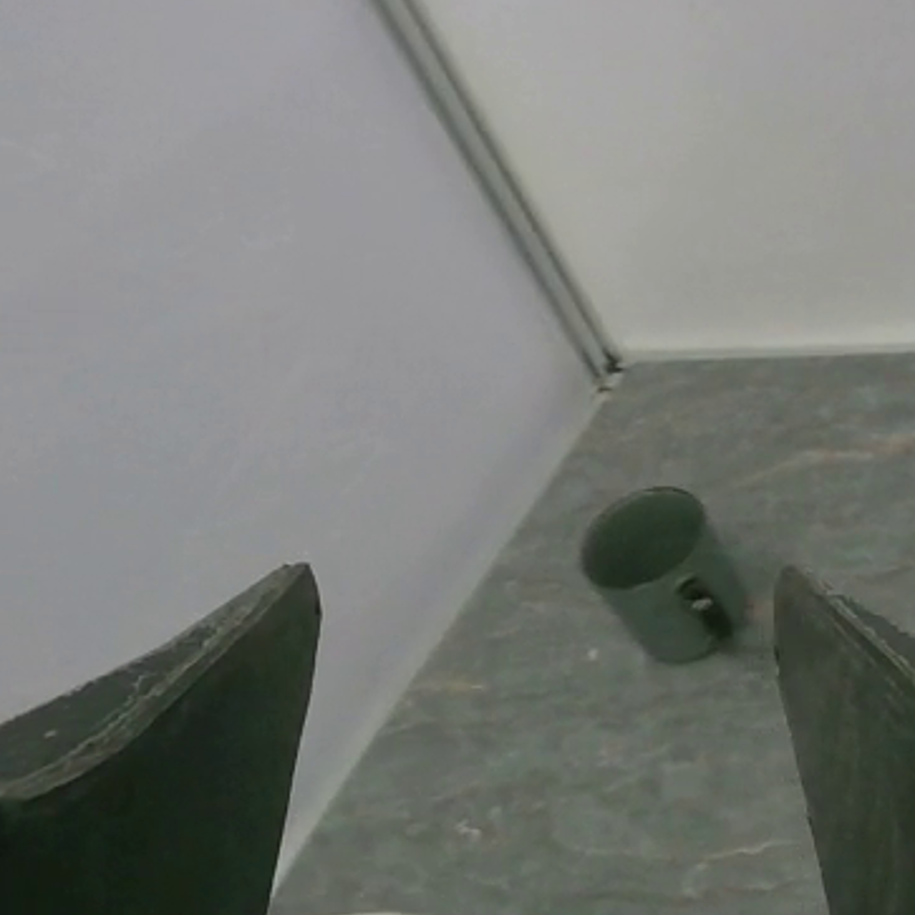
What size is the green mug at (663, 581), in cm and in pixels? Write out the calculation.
Physical span ≈ 11.8 cm
Opposite edges: (622, 498), (701, 656)
Span in the image = √((701 - 622)² + (656 - 498)²) = 177 px
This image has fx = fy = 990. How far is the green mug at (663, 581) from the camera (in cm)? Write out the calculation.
Distance = focal length × physical span / span in the image = 990 × 11.8 / 177 = 66.0 cm
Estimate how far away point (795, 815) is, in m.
0.548
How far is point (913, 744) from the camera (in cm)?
9.3
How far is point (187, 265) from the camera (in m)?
0.711
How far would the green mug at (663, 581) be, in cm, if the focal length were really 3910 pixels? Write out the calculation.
Distance = focal length × physical span / span in the image = 3910 × 11.8 / 177 = 260.7 cm
